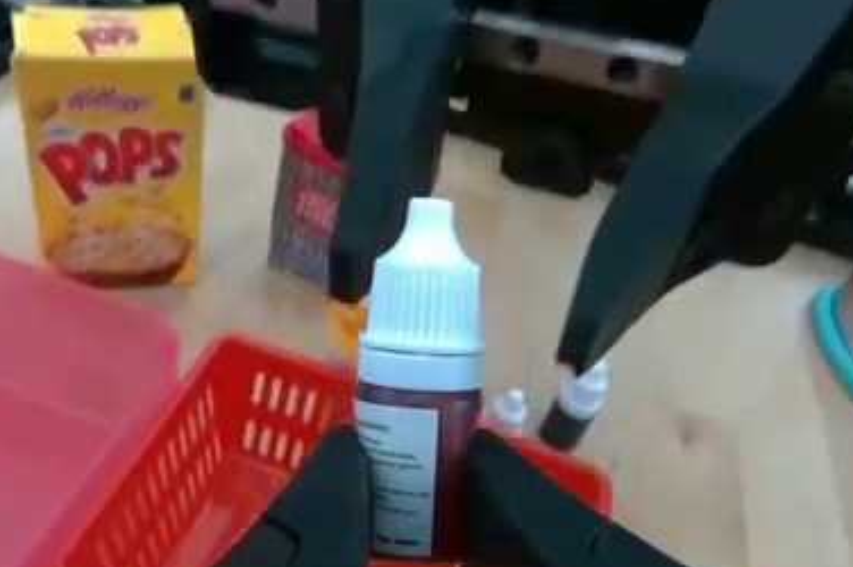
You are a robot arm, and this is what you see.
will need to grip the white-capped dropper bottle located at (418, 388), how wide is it 0.016 m
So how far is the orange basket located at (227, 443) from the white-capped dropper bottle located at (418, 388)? 0.207 m
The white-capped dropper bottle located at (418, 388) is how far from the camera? 0.094 m
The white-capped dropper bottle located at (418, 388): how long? 0.047 m
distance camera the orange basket 0.290 m
